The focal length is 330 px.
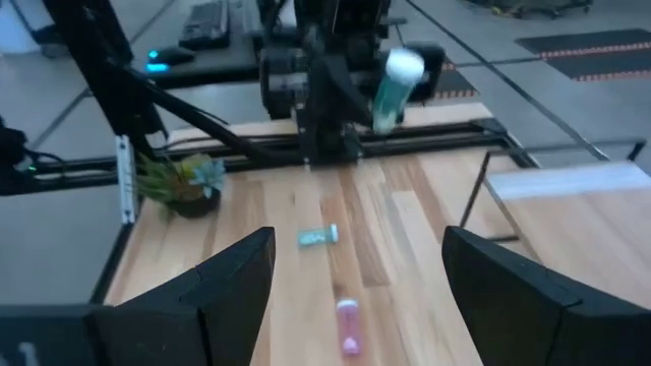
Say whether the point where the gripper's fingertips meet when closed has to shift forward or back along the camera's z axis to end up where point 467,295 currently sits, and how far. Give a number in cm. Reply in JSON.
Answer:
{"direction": "back", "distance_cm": 1.8}

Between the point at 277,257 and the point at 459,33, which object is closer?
the point at 277,257

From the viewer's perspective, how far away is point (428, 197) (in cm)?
59.4

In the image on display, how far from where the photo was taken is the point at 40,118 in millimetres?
2589

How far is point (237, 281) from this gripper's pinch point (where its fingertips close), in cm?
4.8

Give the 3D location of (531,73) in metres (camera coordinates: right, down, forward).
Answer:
(1.831, -1.012, 2.974)

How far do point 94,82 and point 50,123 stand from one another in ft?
8.899

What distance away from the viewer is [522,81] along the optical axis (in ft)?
9.411

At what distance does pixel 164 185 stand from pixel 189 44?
641 mm

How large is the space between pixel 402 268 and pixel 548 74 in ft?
10.772

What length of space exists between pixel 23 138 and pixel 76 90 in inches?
116.20

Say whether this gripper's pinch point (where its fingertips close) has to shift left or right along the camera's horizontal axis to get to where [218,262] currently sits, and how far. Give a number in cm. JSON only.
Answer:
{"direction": "left", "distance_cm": 3.7}

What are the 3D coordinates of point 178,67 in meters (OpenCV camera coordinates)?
(-0.411, -0.320, 0.895)

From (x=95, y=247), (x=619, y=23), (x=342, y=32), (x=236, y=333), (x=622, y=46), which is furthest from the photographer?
(x=619, y=23)

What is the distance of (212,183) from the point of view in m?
0.521

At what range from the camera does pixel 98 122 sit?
2.521m

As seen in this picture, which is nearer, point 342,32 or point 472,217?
point 342,32

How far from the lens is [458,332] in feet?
1.358

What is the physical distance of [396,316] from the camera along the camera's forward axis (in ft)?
1.416

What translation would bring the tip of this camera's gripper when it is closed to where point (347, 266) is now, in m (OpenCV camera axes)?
(0.016, 0.103, 0.381)

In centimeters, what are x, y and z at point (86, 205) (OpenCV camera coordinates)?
(-44.6, 3.8, 60.1)

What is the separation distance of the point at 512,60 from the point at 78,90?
157.42 inches

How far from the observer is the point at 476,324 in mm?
87

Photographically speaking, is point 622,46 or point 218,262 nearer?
point 218,262

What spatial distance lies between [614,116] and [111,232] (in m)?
3.177

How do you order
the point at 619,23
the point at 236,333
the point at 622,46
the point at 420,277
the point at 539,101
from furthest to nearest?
the point at 619,23 > the point at 622,46 > the point at 539,101 > the point at 420,277 > the point at 236,333

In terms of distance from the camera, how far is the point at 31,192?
62.6 centimetres
